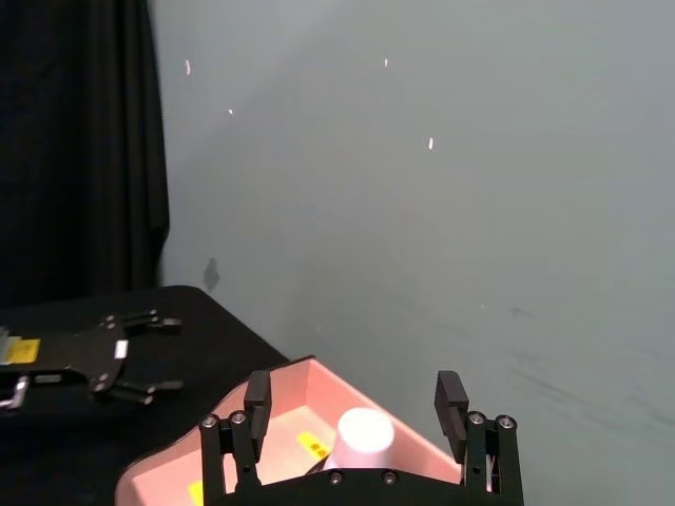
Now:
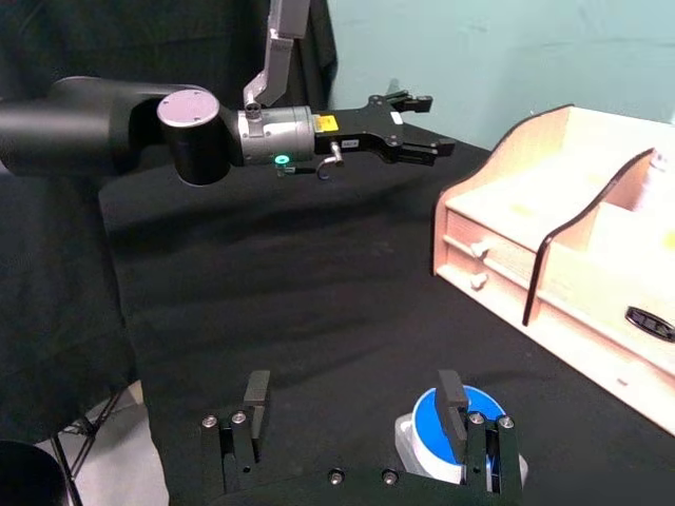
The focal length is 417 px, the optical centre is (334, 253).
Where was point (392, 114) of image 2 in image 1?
[119, 343]
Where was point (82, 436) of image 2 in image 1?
out of view
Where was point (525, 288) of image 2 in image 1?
out of view
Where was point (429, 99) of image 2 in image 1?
[177, 325]
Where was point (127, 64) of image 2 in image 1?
out of view
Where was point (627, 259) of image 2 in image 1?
out of view
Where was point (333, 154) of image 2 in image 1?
[13, 396]
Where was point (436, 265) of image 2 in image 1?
out of view
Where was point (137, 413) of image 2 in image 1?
out of view
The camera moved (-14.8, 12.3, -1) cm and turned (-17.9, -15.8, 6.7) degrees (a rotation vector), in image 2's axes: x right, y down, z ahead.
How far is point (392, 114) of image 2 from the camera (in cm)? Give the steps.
Match in image 1: (119, 343)
Lens distortion: small
With the camera's turn undone = (119, 343) rotated by (17.9, 15.8, -6.7) degrees = (256, 224)
Disparity in x = 256 − 392 = -136 px
Pixels from centre = 256 − 334 = -78 px
Depth = (focal length × move right − pixels from centre × move ahead) ÷ disparity = (417 × (-14.8) − (-78) × (-1)) ÷ (-136) = (-6171.6 − 78) ÷ (-136) = -6249.6 ÷ (-136) = 46.0 cm
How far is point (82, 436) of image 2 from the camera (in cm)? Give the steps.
Match in image 1: out of view, so can't triangulate
Depth ≈ 111.9 cm
